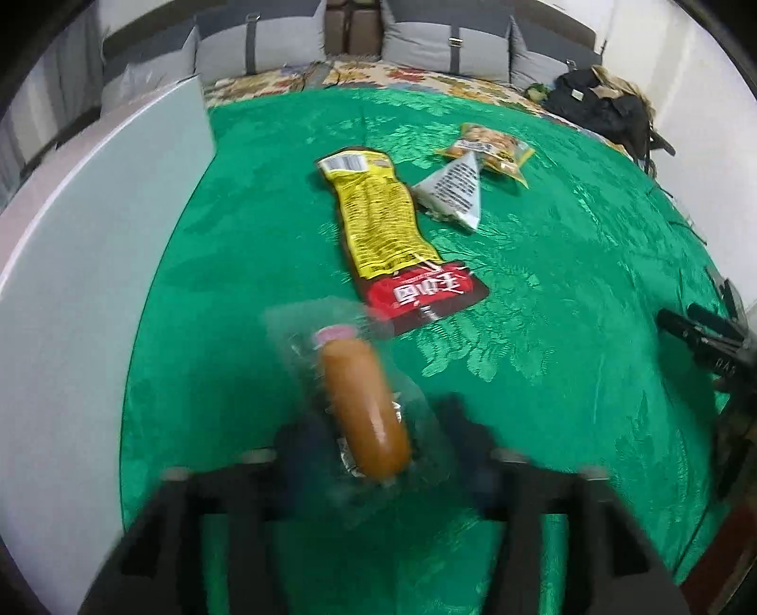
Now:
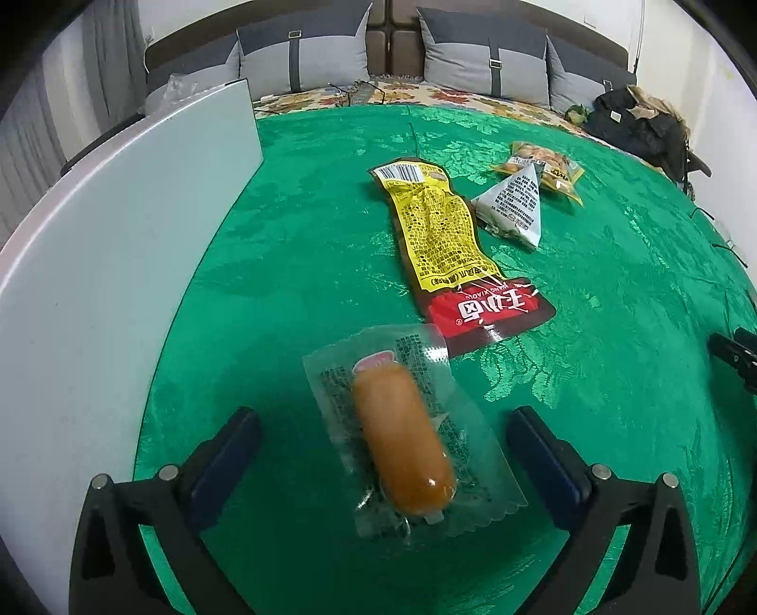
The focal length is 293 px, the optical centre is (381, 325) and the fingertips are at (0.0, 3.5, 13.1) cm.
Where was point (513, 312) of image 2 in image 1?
[447, 294]
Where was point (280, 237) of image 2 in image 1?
[234, 231]
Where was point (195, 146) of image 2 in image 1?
[151, 149]
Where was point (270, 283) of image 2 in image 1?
[227, 277]
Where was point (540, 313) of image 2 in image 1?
[475, 293]
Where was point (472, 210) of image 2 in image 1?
[414, 196]
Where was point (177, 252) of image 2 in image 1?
[140, 253]
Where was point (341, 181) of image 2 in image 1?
[291, 172]
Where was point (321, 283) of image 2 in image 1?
[273, 274]
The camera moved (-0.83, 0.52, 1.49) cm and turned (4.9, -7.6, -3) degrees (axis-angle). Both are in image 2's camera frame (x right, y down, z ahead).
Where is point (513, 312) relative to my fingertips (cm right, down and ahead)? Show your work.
Match in image 1: (447, 294)
Lens distortion: too large to triangulate
Depth by eye ≈ 13.8 cm
Right of the camera ≈ 6.7 cm
Down from the camera ≈ -0.7 cm
Offset = (right, down, depth) - fingertips = (6.7, -0.7, 13.8) - (0.0, 3.5, 13.1) = (6.7, -4.2, 0.7) cm
Is that point where the fingertips would close? no
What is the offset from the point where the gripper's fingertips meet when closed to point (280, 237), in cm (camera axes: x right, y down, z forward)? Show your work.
Match in image 1: (234, 231)
Lens distortion: too large to triangulate
Depth by eye ≈ 18.2 cm
Right of the camera ≈ -6.8 cm
Down from the camera ≈ -5.9 cm
Offset = (right, down, depth) - fingertips = (-6.8, -5.9, 18.2) - (0.0, 3.5, 13.1) = (-6.8, -9.4, 5.1) cm
Is that point where the fingertips would close? no
